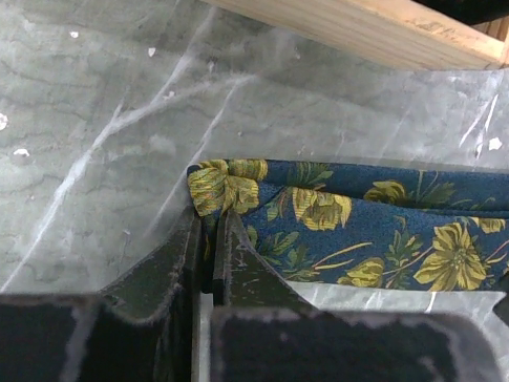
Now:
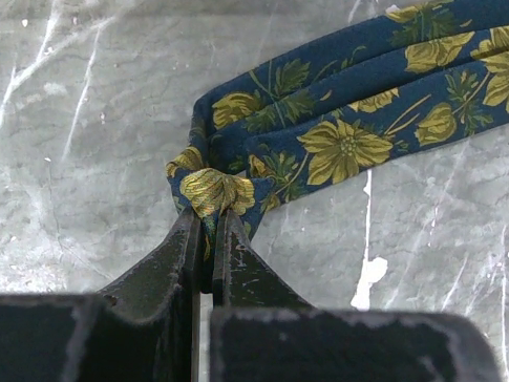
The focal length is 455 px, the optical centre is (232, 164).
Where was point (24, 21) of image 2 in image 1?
[151, 49]
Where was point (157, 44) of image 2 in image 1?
[290, 120]
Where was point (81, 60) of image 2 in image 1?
[204, 116]
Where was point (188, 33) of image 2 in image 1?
[323, 116]
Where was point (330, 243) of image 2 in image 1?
hidden
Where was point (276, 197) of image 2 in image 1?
hidden
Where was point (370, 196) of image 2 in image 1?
hidden
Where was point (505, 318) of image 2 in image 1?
out of view
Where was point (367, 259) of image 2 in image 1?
out of view
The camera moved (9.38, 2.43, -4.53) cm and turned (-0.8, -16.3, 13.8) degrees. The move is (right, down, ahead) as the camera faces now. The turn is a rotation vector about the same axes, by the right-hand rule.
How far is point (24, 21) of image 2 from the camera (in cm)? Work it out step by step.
Same point in image 1: (151, 49)
Lens distortion: small
Corrected for the turn = (151, 49) rotated by (0.8, 16.3, -13.8) degrees = (255, 51)
Parallax in x = 255 - 24 = 231 px
Pixels from centre = 255 - 232 = 23 px
Depth = (focal length × move right - pixels from centre × move ahead) / parallax = (455 × 9.38 - 23 × (-4.53)) / 231 = (4267.9 - (-104.19)) / 231 = 4372.09 / 231 = 18.9 cm
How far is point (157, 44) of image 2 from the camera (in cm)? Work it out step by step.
Same point in image 1: (290, 120)
Lens distortion: small
Corrected for the turn = (290, 120) rotated by (0.8, 16.3, -13.8) degrees = (415, 80)
Parallax in x = 415 - 157 = 258 px
Pixels from centre = 415 - 232 = 183 px
Depth = (focal length × move right - pixels from centre × move ahead) / parallax = (455 × 9.38 - 183 × (-4.53)) / 258 = (4267.9 - (-828.99)) / 258 = 5096.89 / 258 = 19.8 cm
